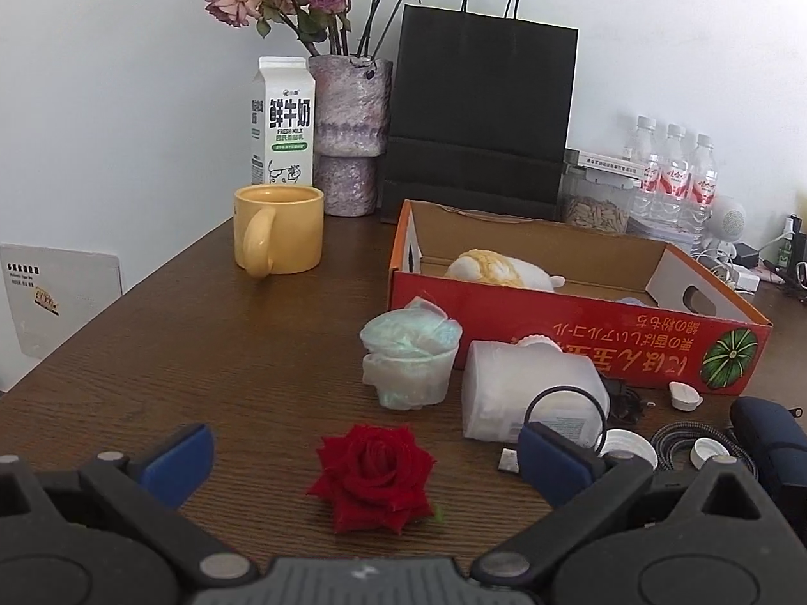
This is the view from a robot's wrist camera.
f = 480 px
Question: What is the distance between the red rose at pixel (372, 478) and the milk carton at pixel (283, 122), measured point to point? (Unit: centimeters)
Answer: 52 centimeters

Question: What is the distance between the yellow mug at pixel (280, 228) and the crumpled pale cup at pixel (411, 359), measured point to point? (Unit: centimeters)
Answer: 24 centimeters

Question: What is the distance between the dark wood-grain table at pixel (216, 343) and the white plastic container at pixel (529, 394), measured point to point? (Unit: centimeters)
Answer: 23 centimeters

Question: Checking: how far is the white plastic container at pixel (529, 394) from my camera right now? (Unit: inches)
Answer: 10 inches

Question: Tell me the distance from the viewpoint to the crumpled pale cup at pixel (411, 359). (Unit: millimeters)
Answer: 276 millimeters

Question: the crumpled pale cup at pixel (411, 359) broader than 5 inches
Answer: no

